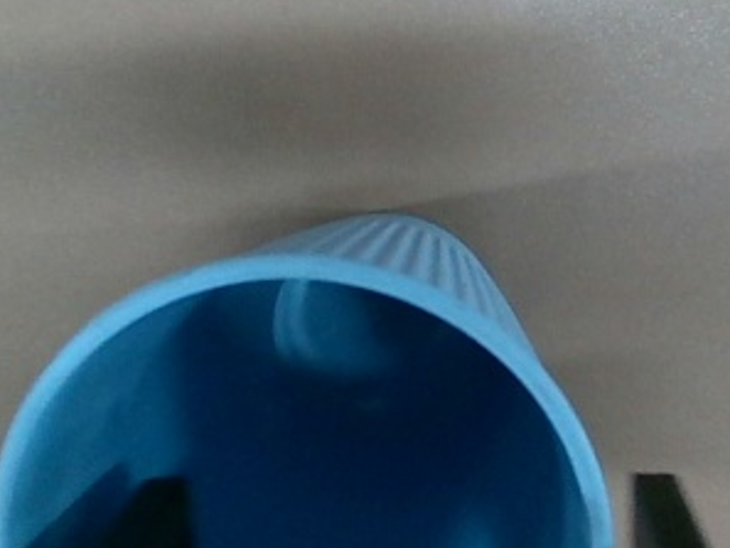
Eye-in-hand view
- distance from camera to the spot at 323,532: 20.1cm
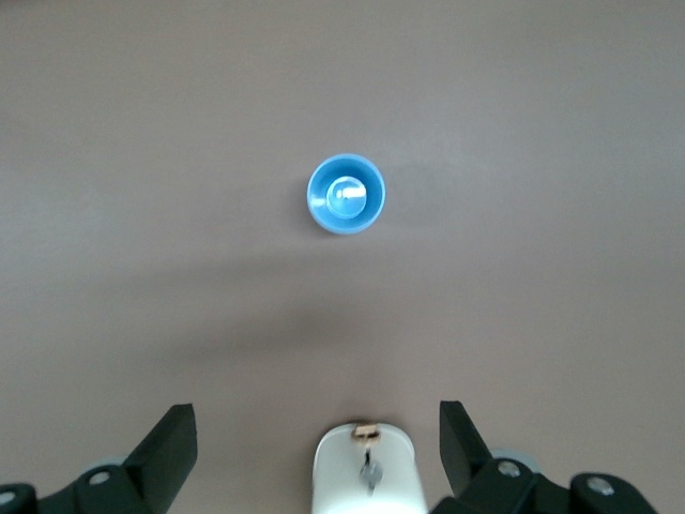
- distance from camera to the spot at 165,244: 55.7cm
